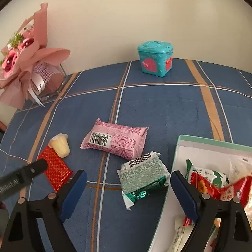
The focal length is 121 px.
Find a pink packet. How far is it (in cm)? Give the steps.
Location: (116, 140)
Edges: (110, 153), (117, 124)
Span in the image = √((117 - 110)² + (153 - 124)²) = 30 px
Physical span ≈ 4.7 cm
Distance = focal length · physical span / span in the image = 121 · 4.7 / 30 = 19.0 cm
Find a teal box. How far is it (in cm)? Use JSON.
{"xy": [155, 59], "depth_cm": 24.1}
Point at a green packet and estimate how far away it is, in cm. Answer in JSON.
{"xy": [143, 174], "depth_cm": 14.5}
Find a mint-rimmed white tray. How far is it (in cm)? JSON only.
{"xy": [223, 143], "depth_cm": 14.4}
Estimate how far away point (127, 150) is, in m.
0.177
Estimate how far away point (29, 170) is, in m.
0.106
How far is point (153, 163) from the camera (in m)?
0.149
